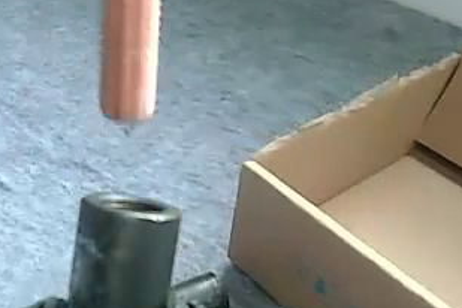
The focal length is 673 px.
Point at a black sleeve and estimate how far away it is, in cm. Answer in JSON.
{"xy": [117, 295], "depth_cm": 10.9}
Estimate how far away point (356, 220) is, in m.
0.30
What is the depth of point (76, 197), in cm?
31.4
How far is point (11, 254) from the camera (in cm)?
28.4
